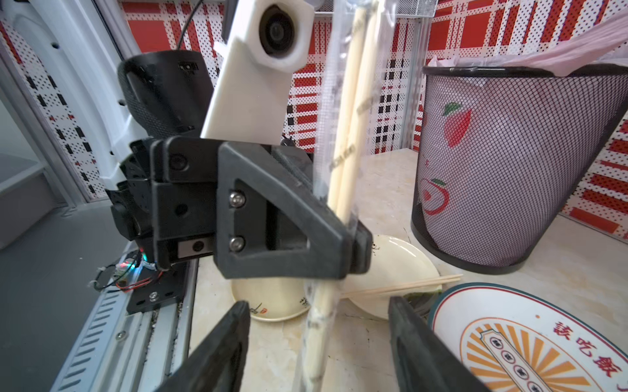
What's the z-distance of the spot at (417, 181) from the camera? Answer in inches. That's 15.7 inches.
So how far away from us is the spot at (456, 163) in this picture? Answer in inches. The depth is 12.1 inches.
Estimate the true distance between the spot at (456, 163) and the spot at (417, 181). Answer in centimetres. My estimate is 9.4 centimetres.
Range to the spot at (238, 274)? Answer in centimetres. That's 11.0 centimetres.
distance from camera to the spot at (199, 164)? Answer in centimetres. Its depth is about 10.7 centimetres.
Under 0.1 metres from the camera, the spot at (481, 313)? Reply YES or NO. NO.
